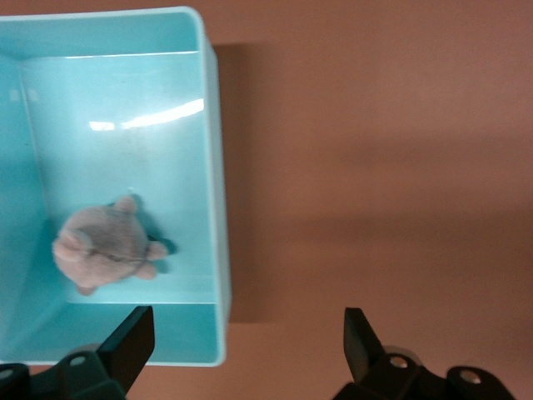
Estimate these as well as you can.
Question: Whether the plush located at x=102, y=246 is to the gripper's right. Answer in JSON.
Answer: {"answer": false}

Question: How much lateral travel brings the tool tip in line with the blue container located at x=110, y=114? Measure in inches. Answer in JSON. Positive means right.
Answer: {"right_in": -6.7}

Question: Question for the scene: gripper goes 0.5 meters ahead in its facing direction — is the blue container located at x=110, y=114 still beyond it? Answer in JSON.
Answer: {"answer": false}

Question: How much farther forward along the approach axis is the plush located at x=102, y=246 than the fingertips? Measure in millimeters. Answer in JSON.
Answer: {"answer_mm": 162}

